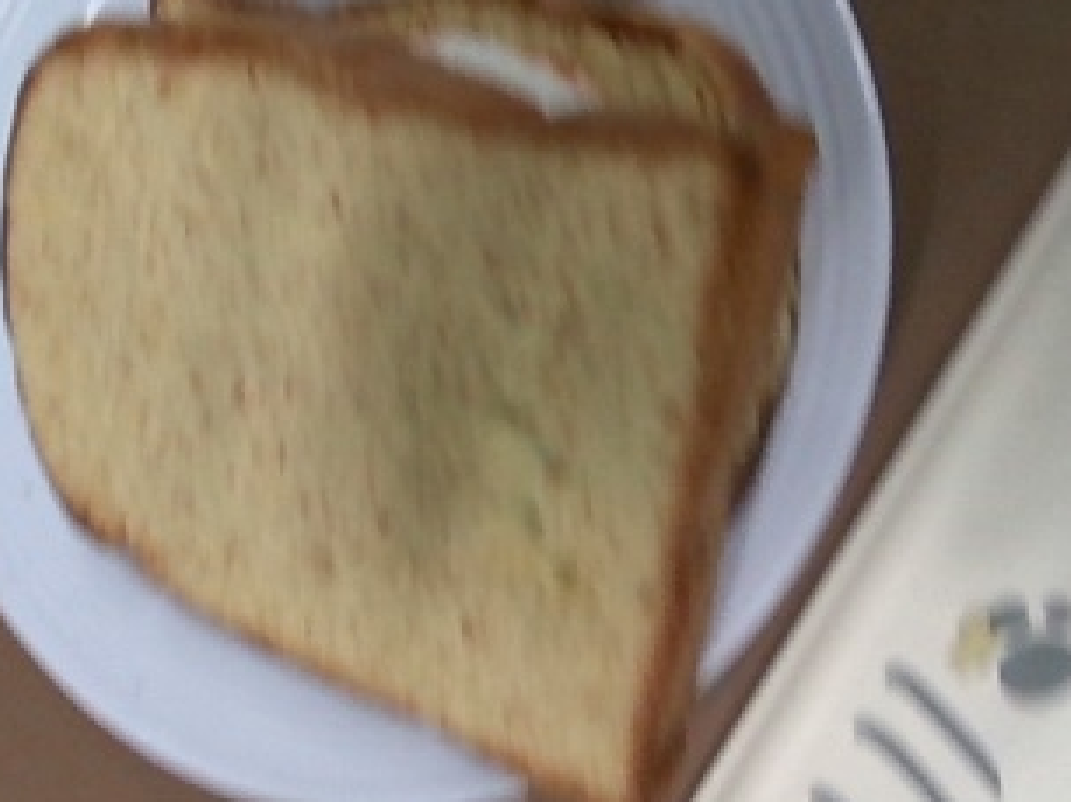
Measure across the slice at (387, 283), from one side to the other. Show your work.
Physical size ≈ 10.8 cm
Edges: (283, 654), (447, 71)
Size in the image = √((447 - 283)² + (654 - 71)²) = 606 px
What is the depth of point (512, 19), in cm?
23.6
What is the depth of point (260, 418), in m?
0.24
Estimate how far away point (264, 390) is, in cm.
23.4
